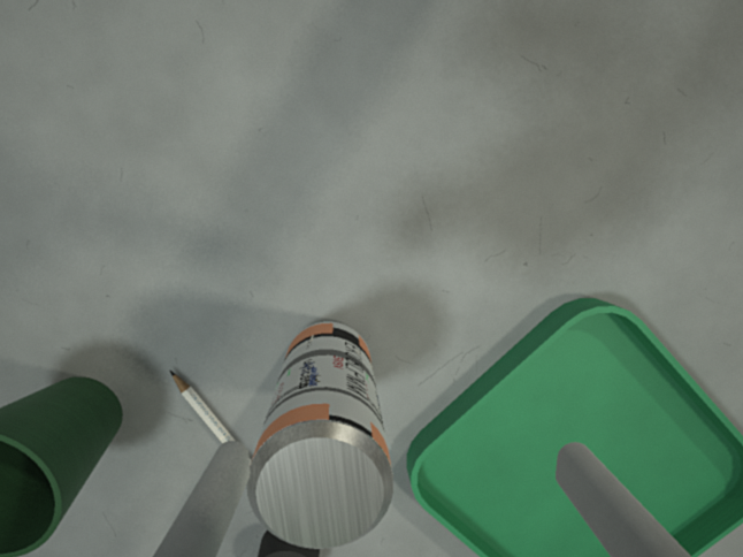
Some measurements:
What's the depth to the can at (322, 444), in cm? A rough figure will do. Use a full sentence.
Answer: Looking through the camera, the can at (322, 444) is about 15 cm away.
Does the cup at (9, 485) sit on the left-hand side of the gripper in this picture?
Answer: Yes
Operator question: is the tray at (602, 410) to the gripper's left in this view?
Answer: No
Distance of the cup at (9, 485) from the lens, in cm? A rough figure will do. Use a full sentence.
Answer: Looking through the camera, the cup at (9, 485) is about 25 cm away.
